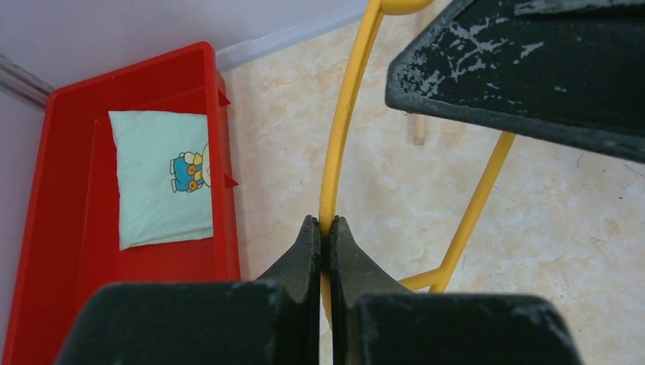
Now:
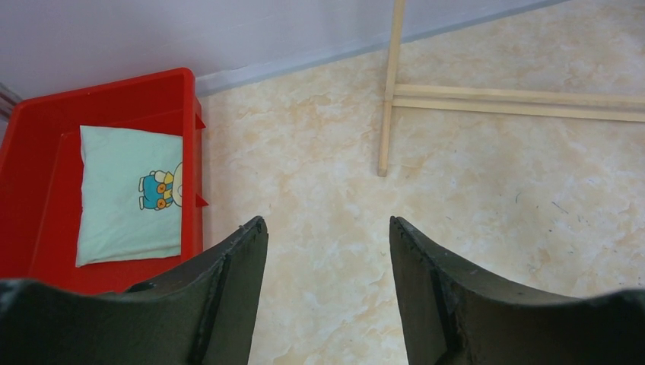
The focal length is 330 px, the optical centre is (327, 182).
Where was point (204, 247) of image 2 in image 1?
[239, 229]
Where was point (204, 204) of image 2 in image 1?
[235, 183]
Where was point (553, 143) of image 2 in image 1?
hidden
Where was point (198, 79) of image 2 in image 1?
[219, 52]
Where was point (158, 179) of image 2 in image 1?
[188, 160]
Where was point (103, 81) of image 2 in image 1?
[126, 64]
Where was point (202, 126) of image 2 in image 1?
[227, 102]
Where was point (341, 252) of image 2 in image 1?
[378, 229]
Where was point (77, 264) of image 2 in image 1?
[121, 247]
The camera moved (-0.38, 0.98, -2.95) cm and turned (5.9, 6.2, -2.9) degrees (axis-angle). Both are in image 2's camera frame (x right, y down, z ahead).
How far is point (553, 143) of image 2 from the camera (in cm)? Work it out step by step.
Same point in image 1: hidden, so can't triangulate
Depth by eye: about 49.3 cm
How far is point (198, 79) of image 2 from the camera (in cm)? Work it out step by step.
Same point in image 1: (219, 52)
Lens distortion: small
Corrected for the turn = (219, 52) rotated by (-5.9, -6.2, 2.9) degrees = (189, 79)
Shift in x = 189 - 198 = -9 px, too small to triangulate
Depth by eye: about 60.7 cm
